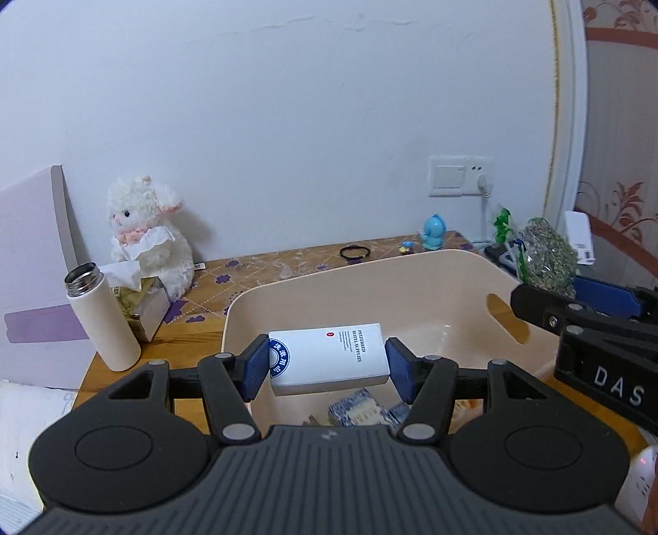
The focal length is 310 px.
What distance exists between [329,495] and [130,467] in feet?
0.13

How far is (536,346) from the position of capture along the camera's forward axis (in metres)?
0.26

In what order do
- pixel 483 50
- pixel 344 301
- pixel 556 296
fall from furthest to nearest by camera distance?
pixel 483 50
pixel 344 301
pixel 556 296

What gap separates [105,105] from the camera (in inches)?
15.70

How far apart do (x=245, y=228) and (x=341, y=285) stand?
330mm

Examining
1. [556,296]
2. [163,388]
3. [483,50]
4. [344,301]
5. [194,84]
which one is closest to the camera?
[163,388]

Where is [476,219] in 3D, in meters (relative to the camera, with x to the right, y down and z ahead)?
(0.354, -0.119, 0.680)

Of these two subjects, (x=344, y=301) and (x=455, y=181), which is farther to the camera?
(x=455, y=181)

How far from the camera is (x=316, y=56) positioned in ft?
1.47

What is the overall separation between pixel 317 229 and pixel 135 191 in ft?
1.18

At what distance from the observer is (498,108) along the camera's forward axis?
54.3 cm

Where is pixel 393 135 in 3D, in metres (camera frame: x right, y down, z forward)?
(0.123, -0.259, 0.548)

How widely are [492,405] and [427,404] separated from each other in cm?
1.8

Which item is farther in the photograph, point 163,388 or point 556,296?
point 556,296

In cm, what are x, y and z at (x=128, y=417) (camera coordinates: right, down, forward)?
(-4.8, 3.6, 5.6)

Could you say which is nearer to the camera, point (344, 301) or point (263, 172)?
point (344, 301)

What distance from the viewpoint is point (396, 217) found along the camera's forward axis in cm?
64.1

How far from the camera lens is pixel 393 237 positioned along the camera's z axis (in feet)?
2.16

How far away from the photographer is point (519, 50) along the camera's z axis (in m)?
0.47

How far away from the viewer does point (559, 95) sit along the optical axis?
1.729ft

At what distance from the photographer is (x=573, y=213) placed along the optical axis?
0.49 m

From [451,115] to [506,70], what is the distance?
19.8 centimetres

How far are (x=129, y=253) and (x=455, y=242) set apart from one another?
2.062 ft
